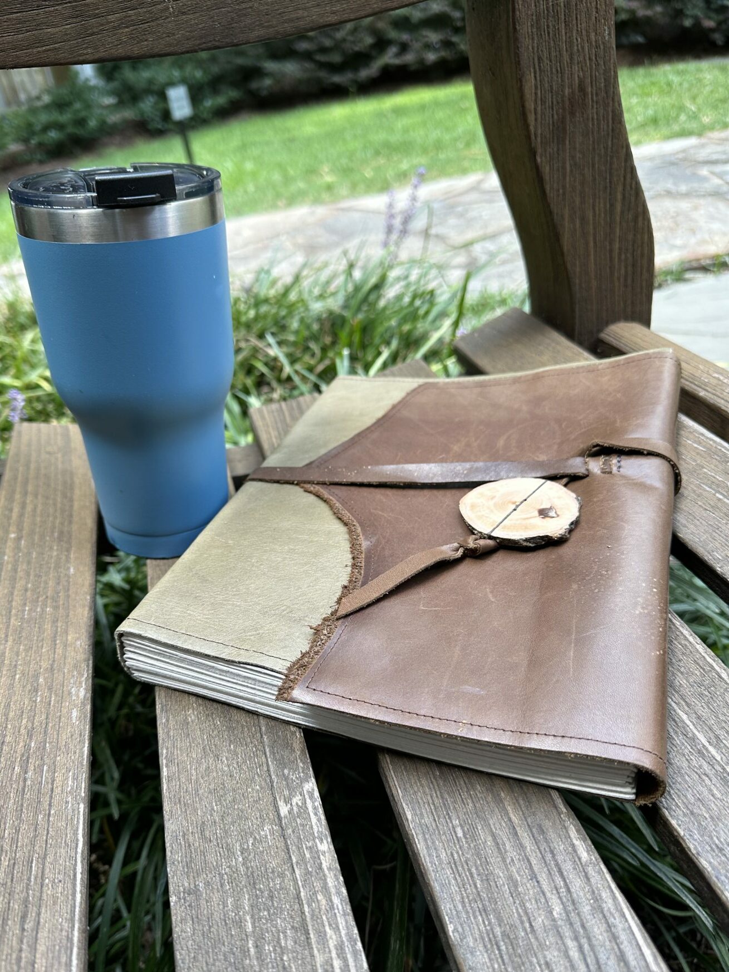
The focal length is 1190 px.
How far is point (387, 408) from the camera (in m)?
0.69
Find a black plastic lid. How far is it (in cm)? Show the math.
Position in the image: (115, 186)
Edge pixels: (10, 191), (220, 180)
Size in pixels = sqrt((220 - 10)^2 + (191 - 180)^2) = 210 px
Actual size: about 9.5 cm
Depth = focal length * actual size / size in pixels = 1190 * 9.5 / 210 = 53.8 cm
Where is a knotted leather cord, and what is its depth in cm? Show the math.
Position in the image: (410, 571)
Edge pixels: (336, 611), (492, 540)
Size in pixels = sqrt((492 - 336)^2 + (611 - 540)^2) = 171 px
Actual size: about 7.6 cm
Depth = focal length * actual size / size in pixels = 1190 * 7.6 / 171 = 52.9 cm
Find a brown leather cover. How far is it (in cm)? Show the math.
Position in the image: (515, 605)
Edge pixels: (453, 733), (593, 364)
Size in pixels = sqrt((593 - 453)^2 + (733 - 364)^2) = 395 px
Actual size: about 16.9 cm
Depth = focal length * actual size / size in pixels = 1190 * 16.9 / 395 = 50.9 cm
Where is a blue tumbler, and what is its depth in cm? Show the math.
Position in the image: (138, 336)
Edge pixels: (109, 170), (176, 555)
Size in pixels = sqrt((176 - 109)^2 + (555 - 170)^2) = 391 px
Actual size: about 18.7 cm
Depth = focal length * actual size / size in pixels = 1190 * 18.7 / 391 = 56.9 cm
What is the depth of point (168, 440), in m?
0.61
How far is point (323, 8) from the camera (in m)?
0.59
